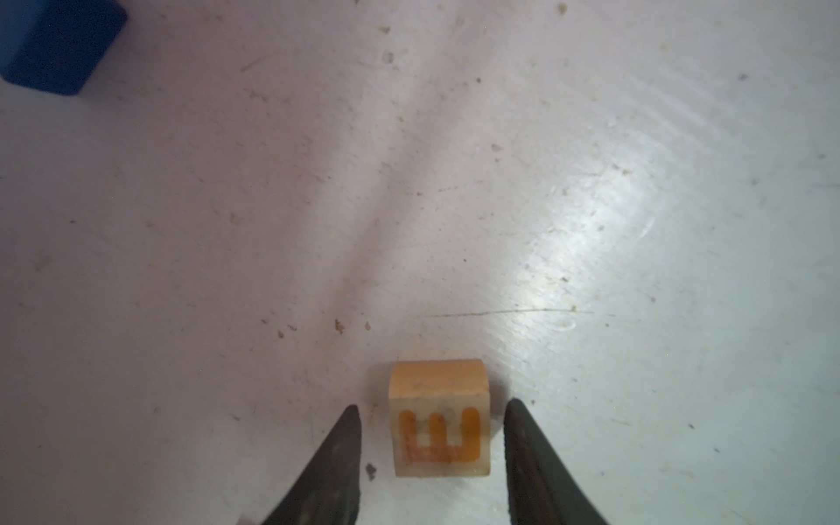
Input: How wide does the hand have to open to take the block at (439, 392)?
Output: 0.029 m
